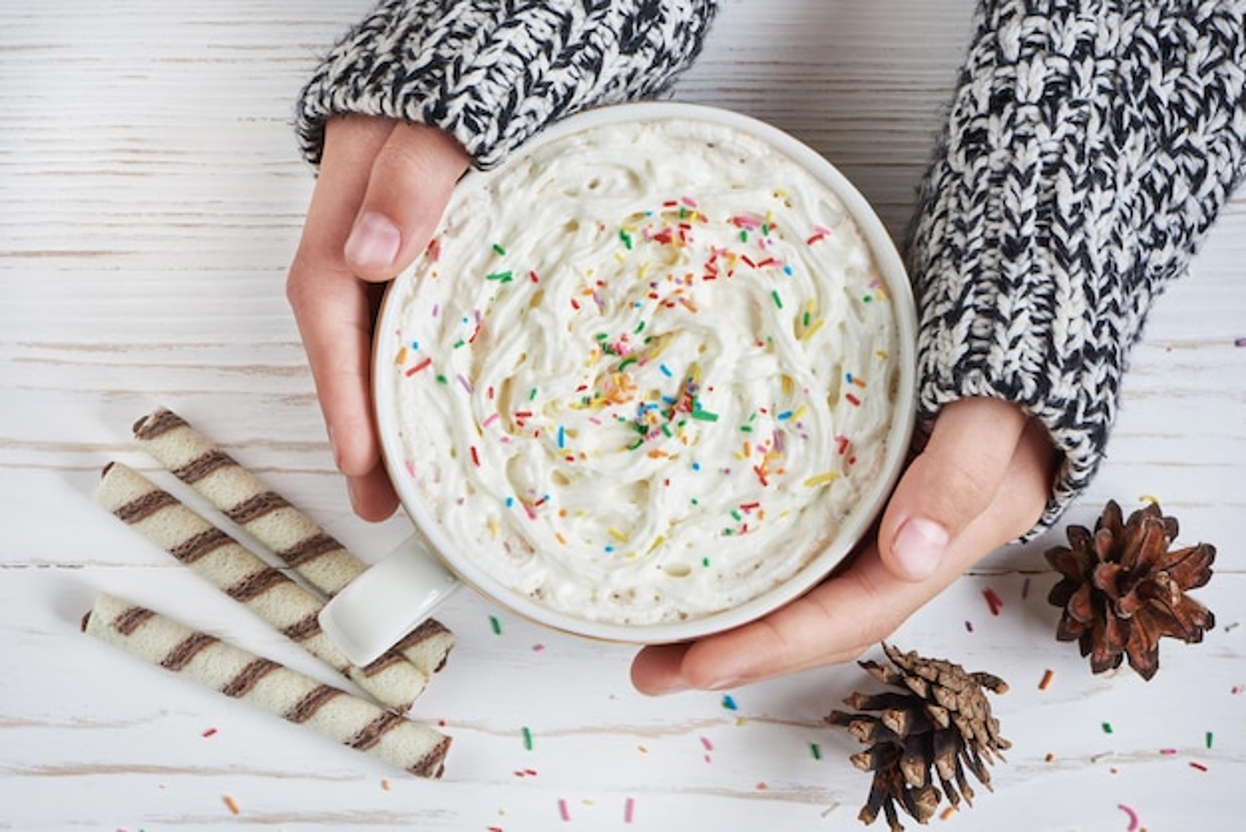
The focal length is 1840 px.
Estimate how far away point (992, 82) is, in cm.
43.8
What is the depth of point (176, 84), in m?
0.518
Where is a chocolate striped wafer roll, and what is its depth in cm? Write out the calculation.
Pixel: (269, 687)
Endpoints: (90, 612), (444, 759)
Span in the image = √((444 - 90)² + (759 - 612)²) = 383 px
Physical span ≈ 10.2 cm
Distance = focal length × physical span / span in the image = 1840 × 10.2 / 383 = 49.0 cm
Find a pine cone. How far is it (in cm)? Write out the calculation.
Pixel: (1129, 588)
Endpoints: (1091, 667), (1169, 518)
Span in the image = √((1169 - 1091)² + (667 - 518)²) = 168 px
Physical span ≈ 4.4 cm
Distance = focal length × physical span / span in the image = 1840 × 4.4 / 168 = 48.2 cm
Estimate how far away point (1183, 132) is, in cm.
44.6
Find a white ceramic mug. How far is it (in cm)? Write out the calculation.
Pixel: (448, 566)
Endpoints: (341, 645), (890, 239)
Span in the image = √((890 - 341)² + (645 - 239)²) = 683 px
Physical span ≈ 15.5 cm
Distance = focal length × physical span / span in the image = 1840 × 15.5 / 683 = 41.8 cm
